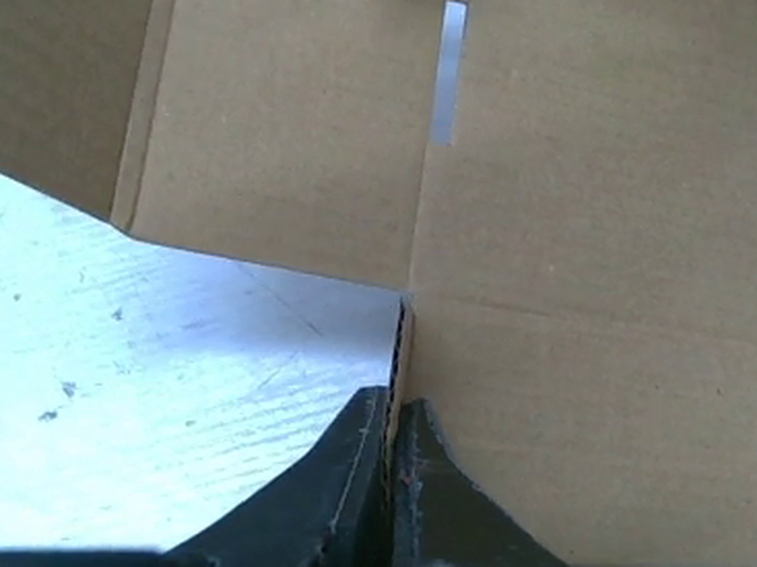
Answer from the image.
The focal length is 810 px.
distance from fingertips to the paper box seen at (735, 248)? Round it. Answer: 9 cm
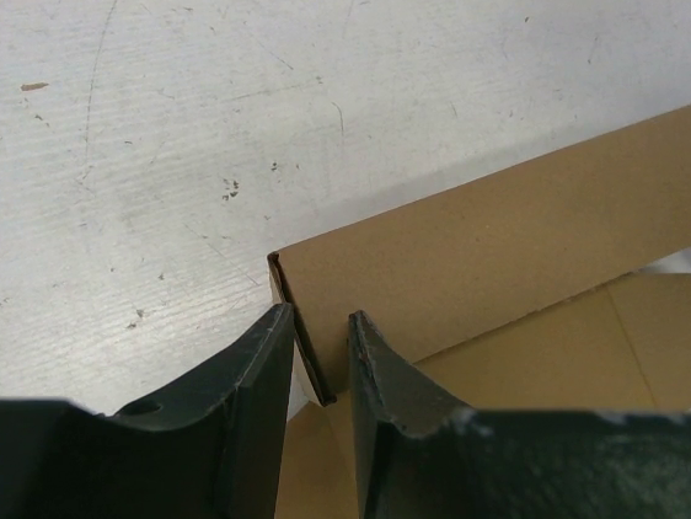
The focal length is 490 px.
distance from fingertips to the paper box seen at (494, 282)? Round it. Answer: 7 cm
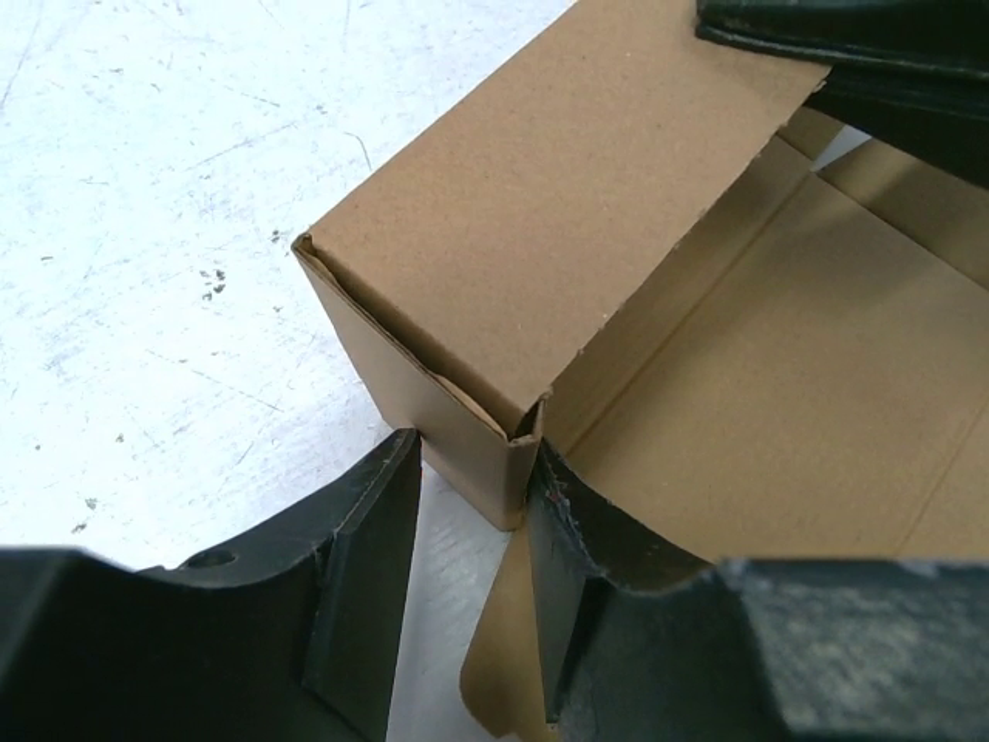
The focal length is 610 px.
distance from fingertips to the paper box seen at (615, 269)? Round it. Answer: 7 cm
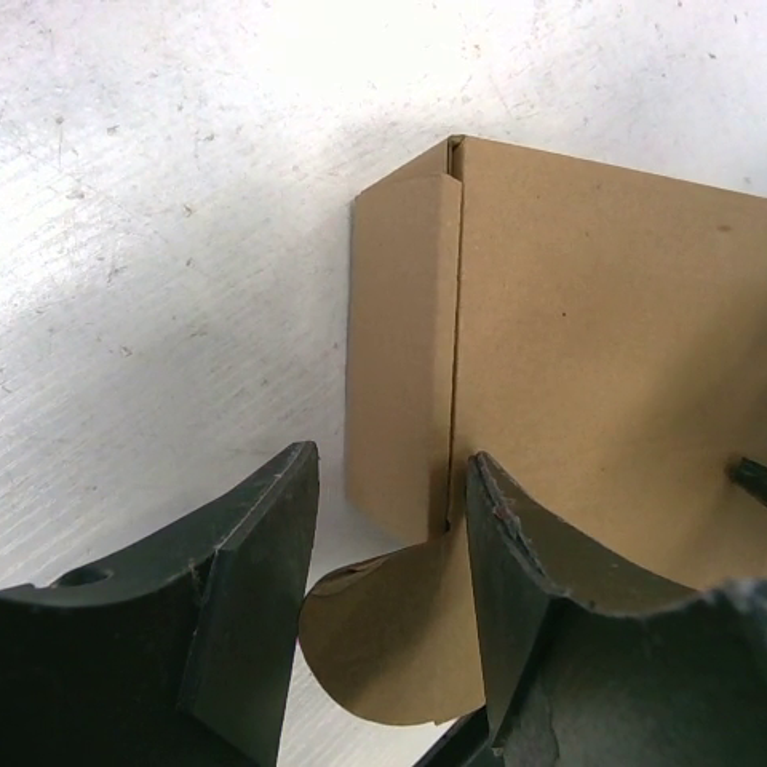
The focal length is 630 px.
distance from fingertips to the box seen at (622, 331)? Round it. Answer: 7 cm
